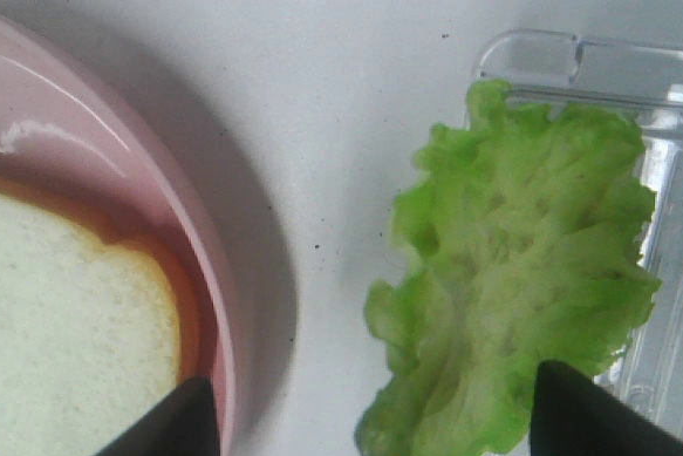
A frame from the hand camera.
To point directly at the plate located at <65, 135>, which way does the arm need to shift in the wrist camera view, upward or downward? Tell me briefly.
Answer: Nudge it up.
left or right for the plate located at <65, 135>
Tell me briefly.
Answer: left
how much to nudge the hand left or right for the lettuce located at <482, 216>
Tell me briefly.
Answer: About 0.028 m right.
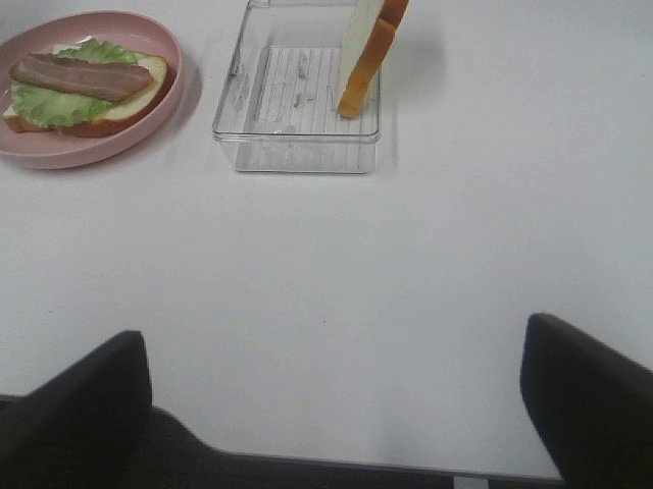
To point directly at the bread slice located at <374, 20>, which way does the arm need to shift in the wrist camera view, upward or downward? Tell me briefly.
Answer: Nudge it up.
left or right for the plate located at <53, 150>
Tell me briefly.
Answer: left
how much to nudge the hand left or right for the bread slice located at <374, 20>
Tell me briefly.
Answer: About 0.043 m right.
